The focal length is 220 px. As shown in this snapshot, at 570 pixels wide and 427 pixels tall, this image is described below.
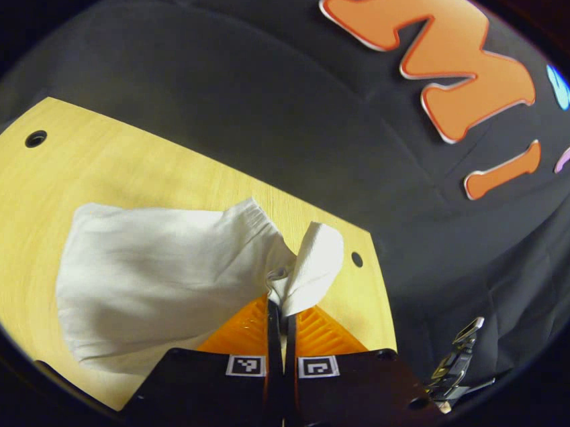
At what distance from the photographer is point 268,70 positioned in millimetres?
244

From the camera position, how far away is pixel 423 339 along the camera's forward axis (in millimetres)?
688

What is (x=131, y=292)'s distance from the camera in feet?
0.578

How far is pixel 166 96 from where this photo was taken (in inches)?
10.91

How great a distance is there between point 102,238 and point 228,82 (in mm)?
309

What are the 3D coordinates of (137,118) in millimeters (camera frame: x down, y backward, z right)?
(-214, -311, -293)

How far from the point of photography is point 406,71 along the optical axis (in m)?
0.214

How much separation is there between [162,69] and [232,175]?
0.300 metres

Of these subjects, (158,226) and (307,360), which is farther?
(158,226)

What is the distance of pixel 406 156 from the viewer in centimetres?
38.6

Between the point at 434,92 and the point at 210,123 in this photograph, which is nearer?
the point at 434,92

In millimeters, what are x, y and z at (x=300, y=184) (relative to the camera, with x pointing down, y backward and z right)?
(-78, -507, 37)

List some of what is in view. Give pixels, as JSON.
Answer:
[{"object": "light wooden table", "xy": [28, 192]}]

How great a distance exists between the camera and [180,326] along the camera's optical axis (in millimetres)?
182

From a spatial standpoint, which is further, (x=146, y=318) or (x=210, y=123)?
(x=210, y=123)

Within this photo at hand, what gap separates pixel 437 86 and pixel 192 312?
50.0cm

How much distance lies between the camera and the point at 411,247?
27.89 inches

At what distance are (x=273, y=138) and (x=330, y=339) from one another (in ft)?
1.224
